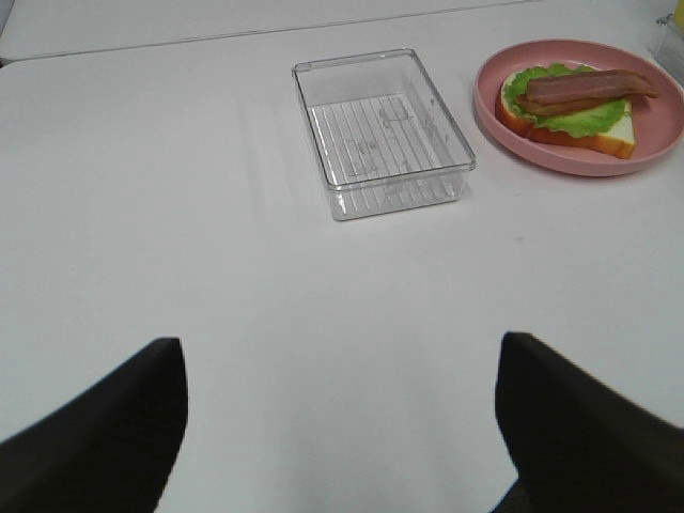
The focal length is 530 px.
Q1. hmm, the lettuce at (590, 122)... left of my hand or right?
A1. Right.

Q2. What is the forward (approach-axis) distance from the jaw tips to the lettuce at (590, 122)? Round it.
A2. 34 cm along the approach axis.

